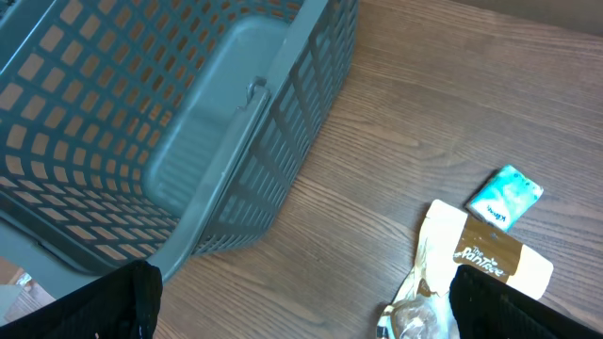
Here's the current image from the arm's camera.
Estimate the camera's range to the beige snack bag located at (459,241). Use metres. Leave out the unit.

0.358

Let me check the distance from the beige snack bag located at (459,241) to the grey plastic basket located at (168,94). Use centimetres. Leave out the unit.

45.6

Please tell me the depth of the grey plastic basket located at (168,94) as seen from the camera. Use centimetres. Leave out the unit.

47.2

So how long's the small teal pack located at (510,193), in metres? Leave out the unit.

0.075

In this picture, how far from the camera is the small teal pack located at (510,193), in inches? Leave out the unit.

14.8

